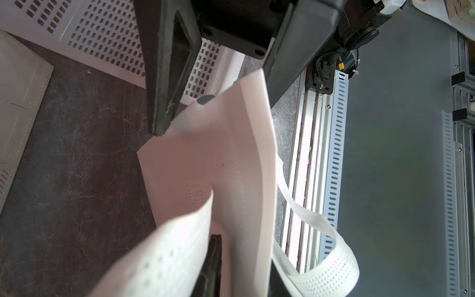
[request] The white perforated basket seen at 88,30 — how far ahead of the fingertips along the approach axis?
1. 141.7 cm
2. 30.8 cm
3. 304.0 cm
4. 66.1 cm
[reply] 2.
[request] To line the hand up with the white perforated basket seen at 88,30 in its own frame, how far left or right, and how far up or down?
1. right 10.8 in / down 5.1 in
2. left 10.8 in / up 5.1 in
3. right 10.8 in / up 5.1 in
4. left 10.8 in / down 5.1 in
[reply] 2.
